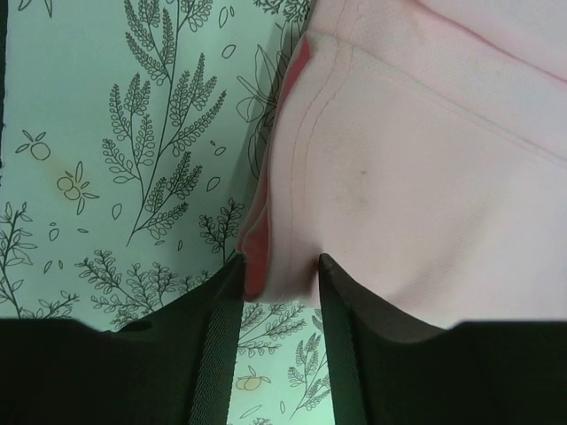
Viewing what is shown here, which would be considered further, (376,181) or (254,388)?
(254,388)

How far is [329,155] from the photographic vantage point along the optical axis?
136 mm

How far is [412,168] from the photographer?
0.494 feet

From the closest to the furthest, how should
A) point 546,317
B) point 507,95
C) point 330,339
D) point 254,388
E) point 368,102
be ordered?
1. point 330,339
2. point 368,102
3. point 507,95
4. point 254,388
5. point 546,317

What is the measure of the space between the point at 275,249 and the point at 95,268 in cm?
7.2

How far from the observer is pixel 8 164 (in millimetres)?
113

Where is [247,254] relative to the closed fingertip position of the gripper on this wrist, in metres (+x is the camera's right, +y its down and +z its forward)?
(-0.013, -0.004, -0.012)

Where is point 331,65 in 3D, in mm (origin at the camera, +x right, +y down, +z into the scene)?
(16, -50, 114)

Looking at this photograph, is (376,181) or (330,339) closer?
(330,339)

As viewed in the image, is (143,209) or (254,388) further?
(254,388)

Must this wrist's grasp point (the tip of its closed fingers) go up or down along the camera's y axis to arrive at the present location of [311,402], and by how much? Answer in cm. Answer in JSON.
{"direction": "down", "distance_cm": 9.1}

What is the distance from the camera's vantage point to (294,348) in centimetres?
18.3

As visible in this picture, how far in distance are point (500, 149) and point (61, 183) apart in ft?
0.60

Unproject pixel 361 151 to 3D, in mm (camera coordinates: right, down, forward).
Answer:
(31, -26, 140)

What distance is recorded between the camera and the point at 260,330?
17.2 centimetres

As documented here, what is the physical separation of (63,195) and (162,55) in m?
0.06

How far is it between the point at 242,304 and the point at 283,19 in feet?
0.34

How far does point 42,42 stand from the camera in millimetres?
103

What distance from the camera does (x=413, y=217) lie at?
160mm

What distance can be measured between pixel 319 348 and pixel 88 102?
0.514ft

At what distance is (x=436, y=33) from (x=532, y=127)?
7.2 cm

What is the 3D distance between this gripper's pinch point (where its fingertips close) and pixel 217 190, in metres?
0.04

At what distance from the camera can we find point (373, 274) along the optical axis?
0.546 ft

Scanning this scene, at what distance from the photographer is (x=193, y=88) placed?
120 mm

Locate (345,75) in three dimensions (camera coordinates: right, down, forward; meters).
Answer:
(0.021, -0.049, 0.121)

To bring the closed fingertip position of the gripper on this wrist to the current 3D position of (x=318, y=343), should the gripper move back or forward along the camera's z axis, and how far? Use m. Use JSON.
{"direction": "forward", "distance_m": 0.037}

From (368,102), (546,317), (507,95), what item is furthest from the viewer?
(546,317)
